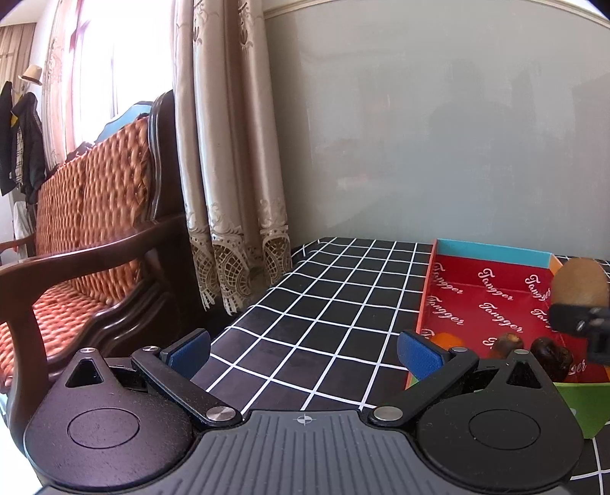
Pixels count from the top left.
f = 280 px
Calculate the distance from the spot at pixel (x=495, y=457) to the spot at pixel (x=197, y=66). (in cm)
They're about 62.0 cm apart.
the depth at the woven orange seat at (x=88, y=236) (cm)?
Around 75.2 cm.
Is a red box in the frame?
Yep.
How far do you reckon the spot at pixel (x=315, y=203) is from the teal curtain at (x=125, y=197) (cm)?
I can't answer that: there isn't a teal curtain in the photo.
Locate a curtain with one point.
(x=229, y=171)
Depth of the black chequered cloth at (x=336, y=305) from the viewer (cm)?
About 32.6 cm from the camera.
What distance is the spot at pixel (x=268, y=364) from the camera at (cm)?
The camera is 23.9 cm from the spot at pixel (x=268, y=364).
